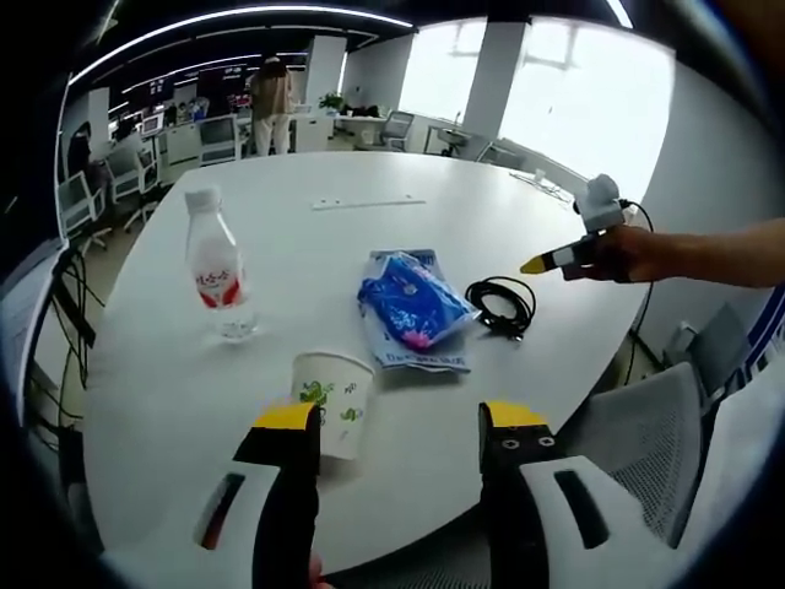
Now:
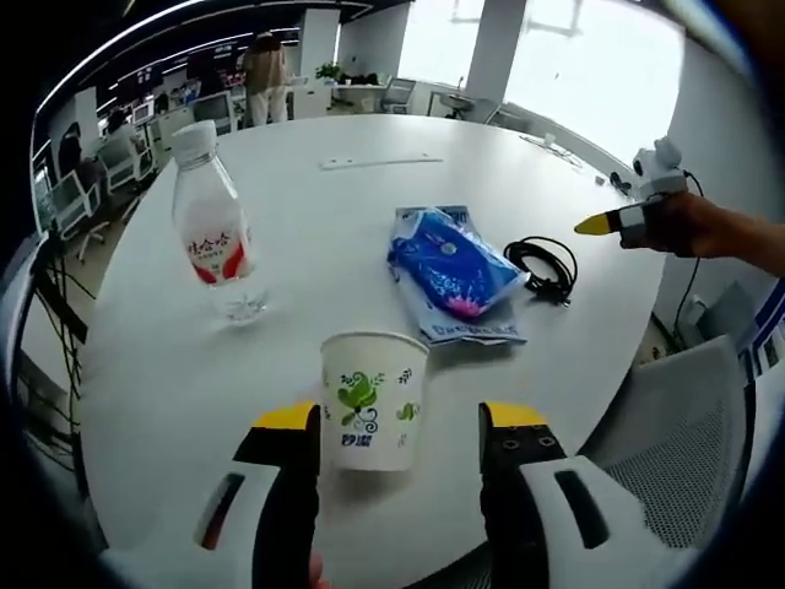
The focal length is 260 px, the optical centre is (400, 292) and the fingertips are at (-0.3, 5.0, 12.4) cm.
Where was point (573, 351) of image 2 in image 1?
[521, 381]
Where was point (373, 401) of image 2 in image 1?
[323, 403]
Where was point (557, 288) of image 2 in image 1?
[511, 325]
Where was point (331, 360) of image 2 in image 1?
[299, 373]
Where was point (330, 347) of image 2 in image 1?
[299, 364]
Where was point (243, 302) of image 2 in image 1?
[236, 324]
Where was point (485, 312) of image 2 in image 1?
[433, 344]
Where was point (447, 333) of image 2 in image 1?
[396, 360]
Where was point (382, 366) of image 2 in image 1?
[333, 378]
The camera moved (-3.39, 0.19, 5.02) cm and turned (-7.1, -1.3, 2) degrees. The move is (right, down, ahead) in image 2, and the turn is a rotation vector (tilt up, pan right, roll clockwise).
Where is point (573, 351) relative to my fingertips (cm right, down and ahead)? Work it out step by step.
Same point in image 1: (521, 381)
Lens distortion: too large to triangulate
Depth by eye: about 23.8 cm
Right of the camera: about 19.4 cm
Down from the camera: about 6.5 cm
From the fingertips = (right, down, depth) - fingertips = (19.4, 6.5, 23.8) - (-0.3, 5.0, 12.4) = (19.7, 1.5, 11.4) cm
Between the fingers? no
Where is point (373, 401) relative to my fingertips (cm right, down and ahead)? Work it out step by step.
Same point in image 1: (323, 403)
Lens distortion: too large to triangulate
Depth by eye: about 13.0 cm
Right of the camera: about -1.5 cm
Down from the camera: about 5.8 cm
From the fingertips = (right, down, depth) - fingertips = (-1.5, 5.8, 13.0) - (-0.3, 5.0, 12.4) = (-1.2, 0.8, 0.6) cm
Between the fingers? maybe
